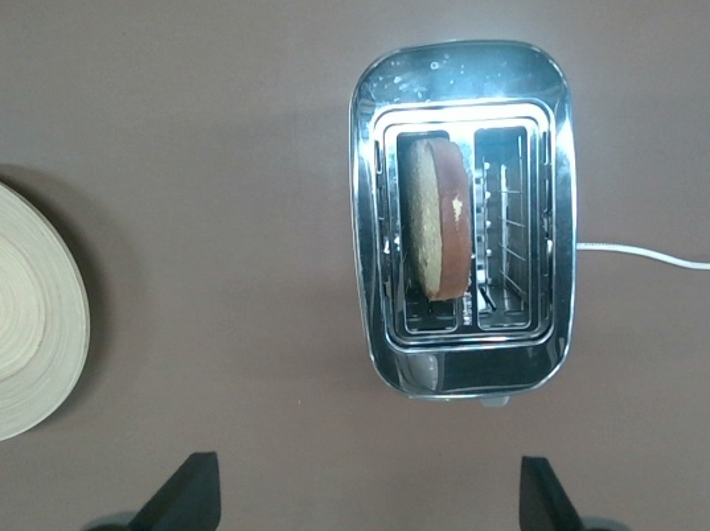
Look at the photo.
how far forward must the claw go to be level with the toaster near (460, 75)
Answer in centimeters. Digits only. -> 19.3
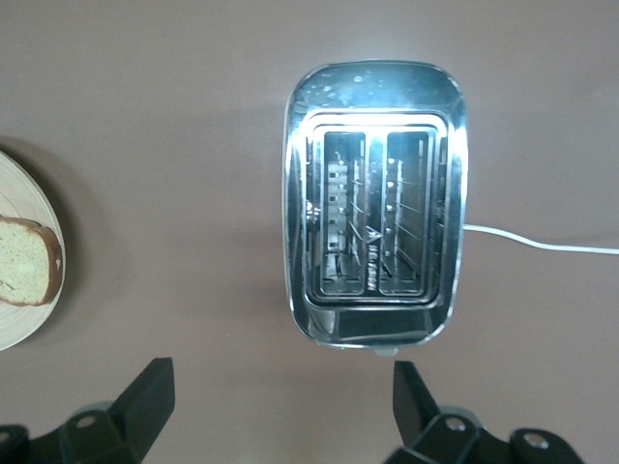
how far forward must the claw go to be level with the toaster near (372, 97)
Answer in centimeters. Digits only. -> 15.6
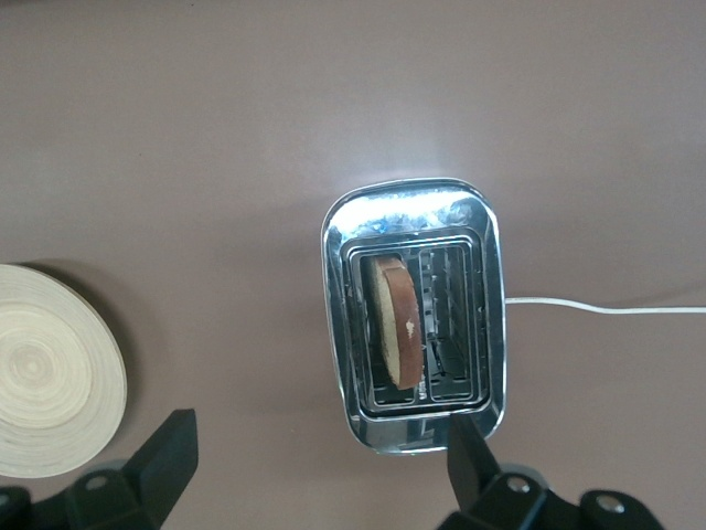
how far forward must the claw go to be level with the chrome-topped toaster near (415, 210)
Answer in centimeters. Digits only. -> 20.3
